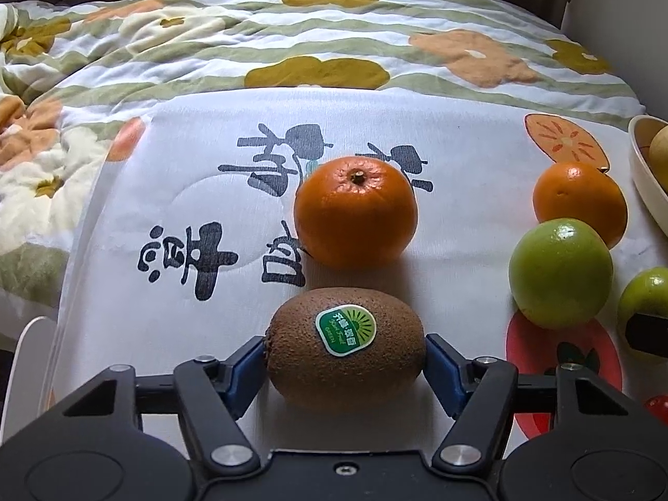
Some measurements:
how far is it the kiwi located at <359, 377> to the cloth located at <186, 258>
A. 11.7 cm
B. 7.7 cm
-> A
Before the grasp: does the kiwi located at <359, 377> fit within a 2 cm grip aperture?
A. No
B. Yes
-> A
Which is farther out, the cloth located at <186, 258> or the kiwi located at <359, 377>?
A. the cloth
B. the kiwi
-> A
